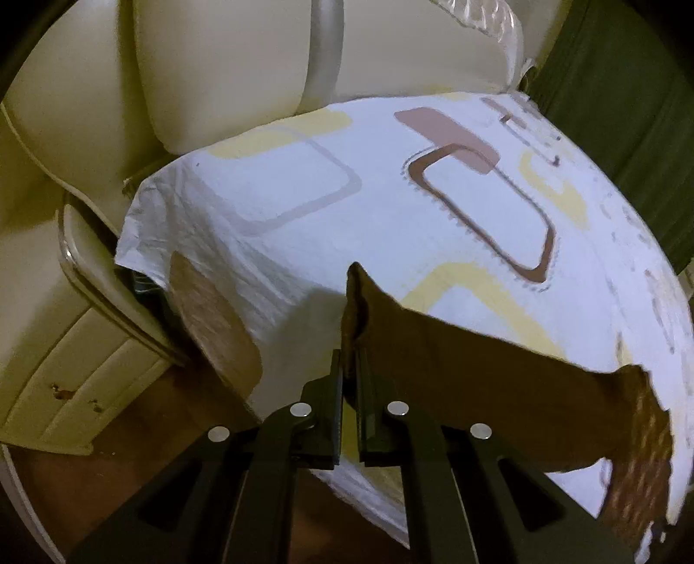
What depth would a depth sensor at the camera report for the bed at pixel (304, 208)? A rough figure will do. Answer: Approx. 22 centimetres.
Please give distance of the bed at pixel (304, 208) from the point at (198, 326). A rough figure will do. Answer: Approx. 18 centimetres.
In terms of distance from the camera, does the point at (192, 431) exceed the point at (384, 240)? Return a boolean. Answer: True
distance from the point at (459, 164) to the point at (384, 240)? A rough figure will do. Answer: Approx. 22 centimetres.
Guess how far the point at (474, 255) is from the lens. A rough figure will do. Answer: Approx. 25 centimetres.
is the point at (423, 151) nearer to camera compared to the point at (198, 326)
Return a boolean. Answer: False
